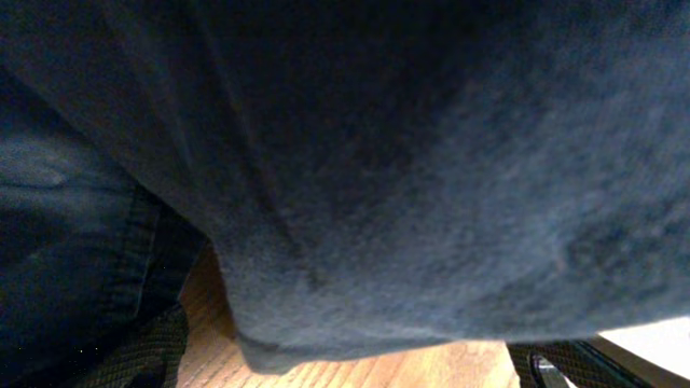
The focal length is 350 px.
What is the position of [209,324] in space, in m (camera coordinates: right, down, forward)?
(-0.058, 0.055, 0.147)

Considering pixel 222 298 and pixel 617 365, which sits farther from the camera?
pixel 222 298

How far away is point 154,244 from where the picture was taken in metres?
0.129

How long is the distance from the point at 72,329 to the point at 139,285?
0.023 m

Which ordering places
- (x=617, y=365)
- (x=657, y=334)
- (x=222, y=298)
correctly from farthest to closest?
(x=657, y=334), (x=222, y=298), (x=617, y=365)

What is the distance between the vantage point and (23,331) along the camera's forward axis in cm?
10.6

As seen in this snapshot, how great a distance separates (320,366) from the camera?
164mm

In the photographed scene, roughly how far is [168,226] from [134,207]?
0.046 ft

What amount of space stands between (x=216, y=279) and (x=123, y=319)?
38 millimetres

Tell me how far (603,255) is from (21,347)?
159mm

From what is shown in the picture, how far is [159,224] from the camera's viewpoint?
0.426ft

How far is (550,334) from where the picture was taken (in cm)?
7.6

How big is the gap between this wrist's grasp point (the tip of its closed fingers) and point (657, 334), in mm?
408

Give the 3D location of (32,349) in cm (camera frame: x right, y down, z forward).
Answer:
(-9.8, 4.8, 10.8)

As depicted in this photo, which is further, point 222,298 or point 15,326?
point 222,298

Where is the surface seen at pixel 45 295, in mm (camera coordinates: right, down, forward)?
(-95, 32, 109)

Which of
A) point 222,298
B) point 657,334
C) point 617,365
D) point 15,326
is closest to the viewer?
point 617,365

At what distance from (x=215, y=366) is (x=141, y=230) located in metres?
0.064

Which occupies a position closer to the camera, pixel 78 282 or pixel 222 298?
pixel 78 282

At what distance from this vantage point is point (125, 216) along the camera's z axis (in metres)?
0.123

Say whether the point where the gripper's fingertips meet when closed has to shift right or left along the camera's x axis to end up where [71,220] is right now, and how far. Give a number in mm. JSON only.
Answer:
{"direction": "left", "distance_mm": 89}

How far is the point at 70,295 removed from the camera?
0.114 metres

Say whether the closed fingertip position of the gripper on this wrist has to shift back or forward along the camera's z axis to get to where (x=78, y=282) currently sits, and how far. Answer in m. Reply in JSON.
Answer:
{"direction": "forward", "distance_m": 0.020}

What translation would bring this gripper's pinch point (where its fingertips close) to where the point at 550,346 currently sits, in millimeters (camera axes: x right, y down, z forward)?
(46, 0, -18)

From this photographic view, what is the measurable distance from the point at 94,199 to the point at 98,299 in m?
0.034

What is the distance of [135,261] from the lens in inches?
4.93

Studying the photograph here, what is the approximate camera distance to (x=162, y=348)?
0.084 meters
